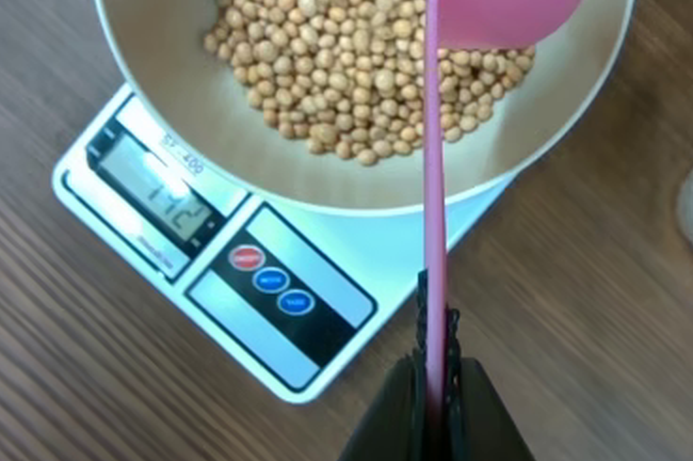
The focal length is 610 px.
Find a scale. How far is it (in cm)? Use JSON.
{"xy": [287, 277], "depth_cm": 26.2}
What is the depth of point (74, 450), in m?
0.27
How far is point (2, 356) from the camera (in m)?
0.27
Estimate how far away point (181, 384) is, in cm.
27.6
